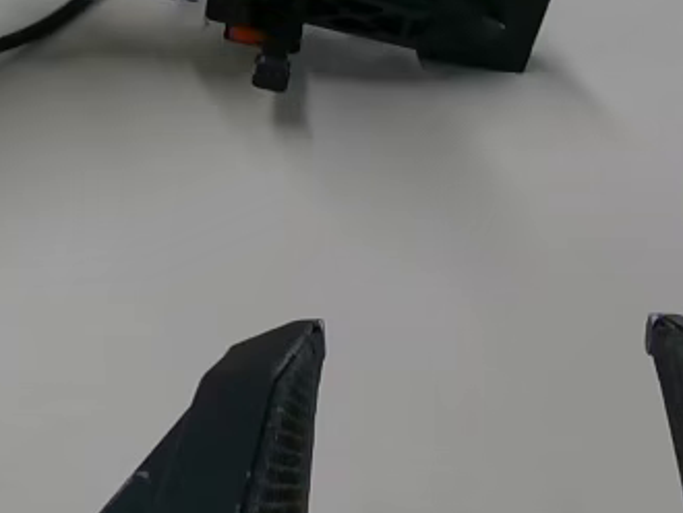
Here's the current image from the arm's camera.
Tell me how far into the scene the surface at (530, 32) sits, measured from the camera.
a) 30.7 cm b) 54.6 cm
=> a
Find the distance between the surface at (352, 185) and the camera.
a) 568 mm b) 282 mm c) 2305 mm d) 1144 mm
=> b
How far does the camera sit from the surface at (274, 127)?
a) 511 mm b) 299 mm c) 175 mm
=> b
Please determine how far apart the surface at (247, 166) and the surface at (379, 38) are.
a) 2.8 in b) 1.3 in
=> a
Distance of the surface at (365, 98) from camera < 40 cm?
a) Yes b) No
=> a
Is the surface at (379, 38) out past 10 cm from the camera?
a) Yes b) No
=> a
